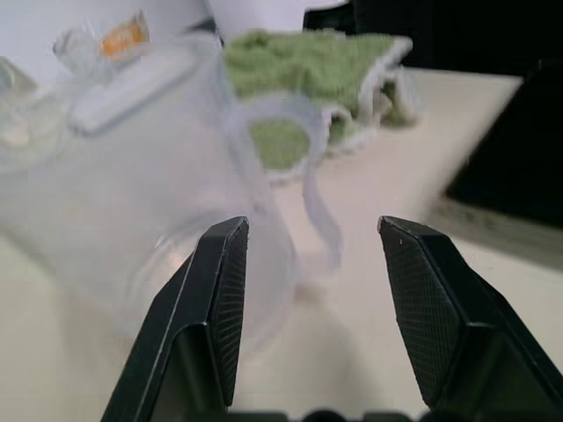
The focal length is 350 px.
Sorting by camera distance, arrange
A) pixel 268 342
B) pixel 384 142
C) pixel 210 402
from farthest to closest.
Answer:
pixel 384 142
pixel 268 342
pixel 210 402

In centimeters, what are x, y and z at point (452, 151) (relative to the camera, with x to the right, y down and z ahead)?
(10.4, -3.5, 20.5)

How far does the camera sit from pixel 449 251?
72mm

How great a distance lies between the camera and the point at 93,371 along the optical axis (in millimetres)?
155

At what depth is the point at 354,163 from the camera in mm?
222

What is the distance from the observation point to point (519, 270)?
140mm

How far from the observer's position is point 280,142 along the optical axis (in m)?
0.245

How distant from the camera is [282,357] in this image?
0.449 ft

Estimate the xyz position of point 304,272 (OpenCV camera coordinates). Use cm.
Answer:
(1.3, 2.9, 16.3)

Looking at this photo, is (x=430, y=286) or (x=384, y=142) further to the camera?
(x=384, y=142)

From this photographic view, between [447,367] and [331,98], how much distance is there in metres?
0.216

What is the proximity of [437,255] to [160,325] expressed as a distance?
2.17 inches

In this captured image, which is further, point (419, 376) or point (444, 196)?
point (444, 196)

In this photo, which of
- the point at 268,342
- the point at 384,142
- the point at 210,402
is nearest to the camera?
the point at 210,402

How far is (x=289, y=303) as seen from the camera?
15.5 cm

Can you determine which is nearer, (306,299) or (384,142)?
(306,299)

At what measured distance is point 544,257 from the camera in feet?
0.456

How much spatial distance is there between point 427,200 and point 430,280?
124 millimetres

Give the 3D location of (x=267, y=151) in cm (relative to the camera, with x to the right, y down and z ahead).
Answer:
(-0.7, -4.2, 24.4)

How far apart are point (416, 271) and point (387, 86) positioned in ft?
0.647

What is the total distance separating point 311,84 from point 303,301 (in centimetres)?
16.9

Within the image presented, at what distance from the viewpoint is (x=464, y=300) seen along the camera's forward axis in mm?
61

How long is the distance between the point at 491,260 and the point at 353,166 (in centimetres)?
9.8
